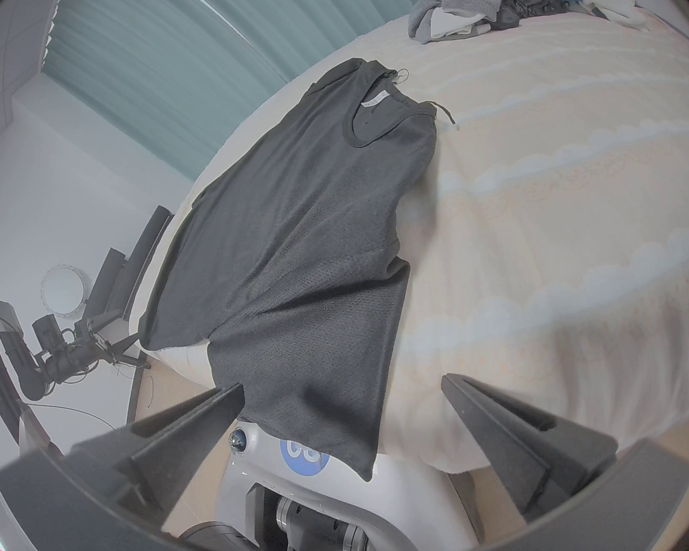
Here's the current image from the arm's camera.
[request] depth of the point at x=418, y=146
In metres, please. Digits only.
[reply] 0.128
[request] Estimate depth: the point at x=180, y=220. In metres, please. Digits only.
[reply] 0.671
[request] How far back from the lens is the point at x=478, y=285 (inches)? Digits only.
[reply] 3.5
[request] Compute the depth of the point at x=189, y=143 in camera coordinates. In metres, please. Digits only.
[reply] 1.668
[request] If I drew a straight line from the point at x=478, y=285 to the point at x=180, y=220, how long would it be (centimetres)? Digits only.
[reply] 91.1
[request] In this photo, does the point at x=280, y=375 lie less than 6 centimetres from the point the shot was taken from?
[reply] No
